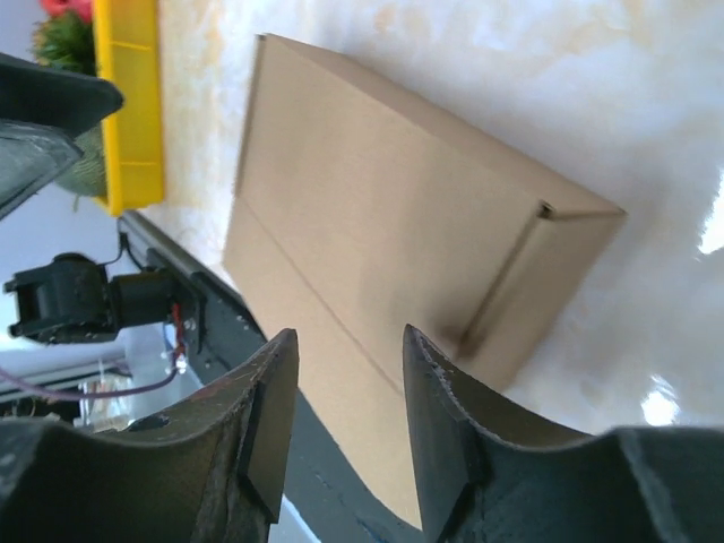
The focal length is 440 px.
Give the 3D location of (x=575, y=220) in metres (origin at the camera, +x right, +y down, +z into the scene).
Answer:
(0.059, -0.015, 0.122)

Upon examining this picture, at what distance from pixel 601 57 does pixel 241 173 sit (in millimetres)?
180

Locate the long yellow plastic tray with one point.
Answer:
(128, 113)

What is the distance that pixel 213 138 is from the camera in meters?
0.406

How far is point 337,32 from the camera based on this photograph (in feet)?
0.819

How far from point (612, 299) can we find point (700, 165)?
0.160 feet

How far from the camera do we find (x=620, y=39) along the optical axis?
14.1 centimetres

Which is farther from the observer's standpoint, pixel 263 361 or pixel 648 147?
pixel 648 147

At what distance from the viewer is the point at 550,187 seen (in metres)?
0.134

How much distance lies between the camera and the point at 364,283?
174mm

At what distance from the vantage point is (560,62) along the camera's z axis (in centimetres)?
15.6

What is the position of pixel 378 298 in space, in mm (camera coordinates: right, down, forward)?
(6, 9, 169)

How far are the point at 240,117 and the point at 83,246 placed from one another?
0.539 m

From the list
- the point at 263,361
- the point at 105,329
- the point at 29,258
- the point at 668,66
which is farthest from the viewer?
the point at 29,258

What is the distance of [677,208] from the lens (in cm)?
13.5

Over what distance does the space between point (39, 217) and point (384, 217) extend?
29.25 inches

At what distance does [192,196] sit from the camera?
464mm

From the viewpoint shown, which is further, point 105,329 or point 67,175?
point 67,175
